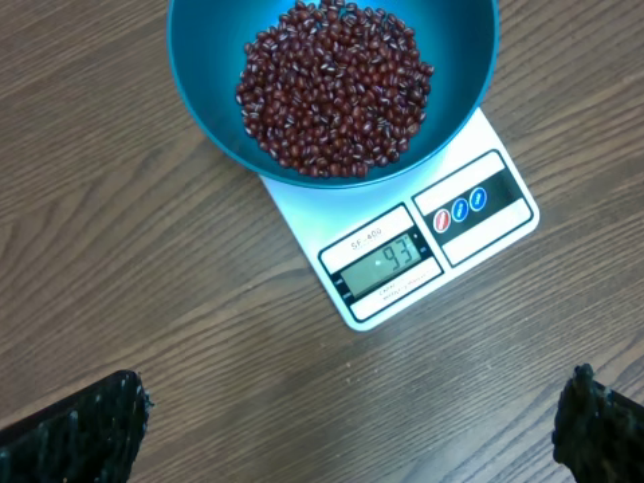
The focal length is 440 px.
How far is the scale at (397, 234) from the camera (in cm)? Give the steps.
True size ≈ 15.1 cm
Edges: (308, 258), (502, 146)
Size in the image = √((502 - 308)² + (258 - 146)²) = 224 px
Distance from the camera = focal length × true size / size in the image = 440 × 15.1 / 224 = 29.7 cm
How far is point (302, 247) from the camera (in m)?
0.311
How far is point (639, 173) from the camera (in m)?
0.315
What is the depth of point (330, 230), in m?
0.290
